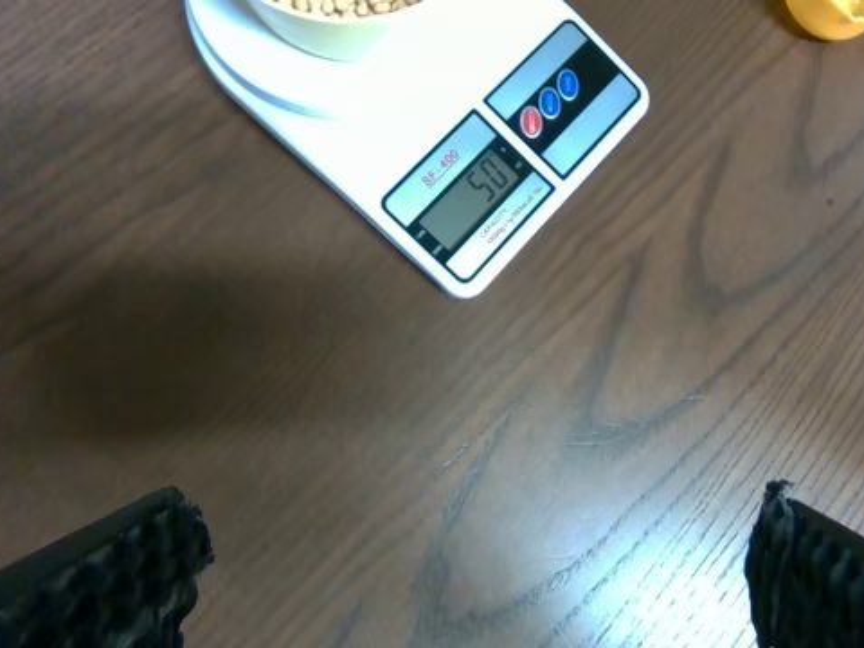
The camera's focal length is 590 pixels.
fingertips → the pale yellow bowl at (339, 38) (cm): 21.3
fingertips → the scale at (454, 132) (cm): 22.3
